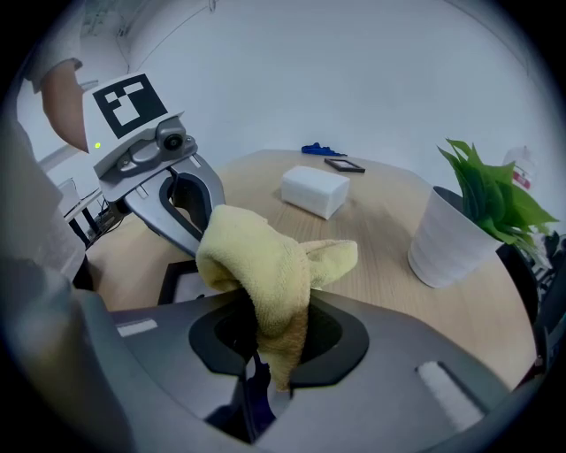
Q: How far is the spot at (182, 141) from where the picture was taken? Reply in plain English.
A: The spot at (182, 141) appears at a camera distance of 9.3 centimeters.
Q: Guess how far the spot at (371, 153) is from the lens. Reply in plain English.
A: From where the picture was taken, the spot at (371, 153) is about 66.3 centimeters away.
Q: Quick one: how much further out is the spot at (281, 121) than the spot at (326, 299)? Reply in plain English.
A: The extra depth of the spot at (281, 121) over the spot at (326, 299) is 63.8 centimeters.
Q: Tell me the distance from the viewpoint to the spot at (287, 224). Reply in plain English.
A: From where the picture was taken, the spot at (287, 224) is about 20.5 centimeters away.
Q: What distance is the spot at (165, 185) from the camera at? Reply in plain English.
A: The photo places the spot at (165, 185) at a depth of 9.7 centimeters.
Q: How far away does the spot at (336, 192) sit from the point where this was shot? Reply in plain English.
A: The depth of the spot at (336, 192) is 19.4 centimeters.
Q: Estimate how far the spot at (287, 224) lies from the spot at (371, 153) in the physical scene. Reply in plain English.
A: The segment joining the spot at (371, 153) and the spot at (287, 224) has a length of 81.3 centimeters.
